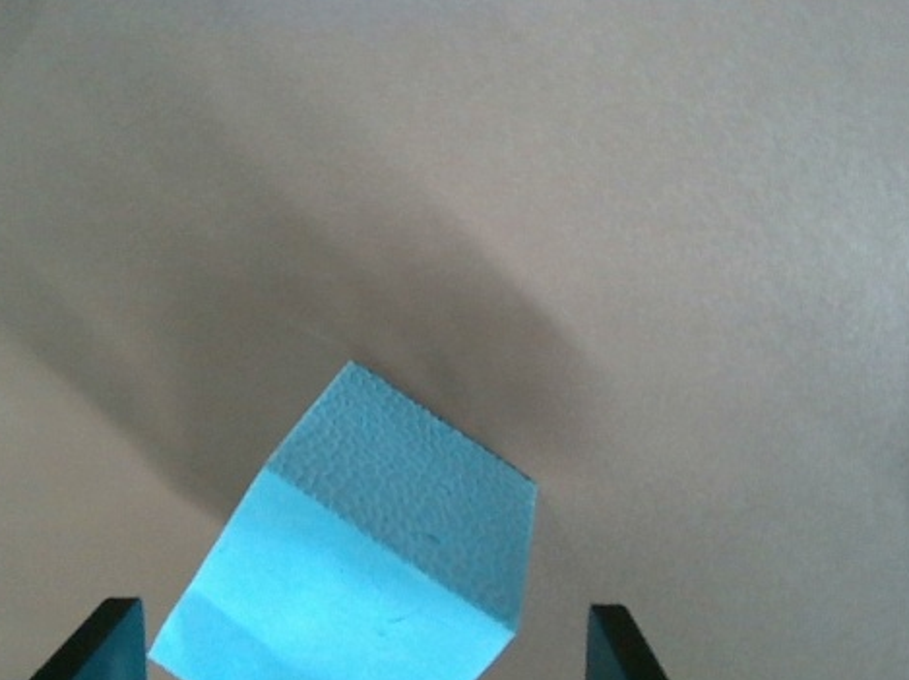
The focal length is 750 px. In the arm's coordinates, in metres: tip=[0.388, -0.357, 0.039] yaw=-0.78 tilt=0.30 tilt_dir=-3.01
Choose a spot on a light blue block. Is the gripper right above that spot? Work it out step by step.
Light blue block: at (355, 593)
Where the gripper would land: (367, 642)
Offset right in the picture ≈ 0.002 m
Offset up in the picture ≈ 0.022 m
Picture right, in the arm's axes = (cos(yaw), sin(yaw)) = (cos(-0.78), sin(-0.78)) = (0.711, -0.703)
Picture up, in the arm's axes = (-sin(yaw), cos(yaw)) = (0.703, 0.711)
Move = offset right × picture right + offset up × picture up = 0.002 × (0.711, -0.703) + 0.022 × (0.703, 0.711) = (0.017, 0.014) m
Goal = tip + move = (0.388, -0.357) + (0.017, 0.014) = (0.405, -0.343) m
Distance to move = √(0.017² + 0.014²) = 0.022 m
Lined up (within 0.02 m)? 0.022 ≥ 0.02, so no
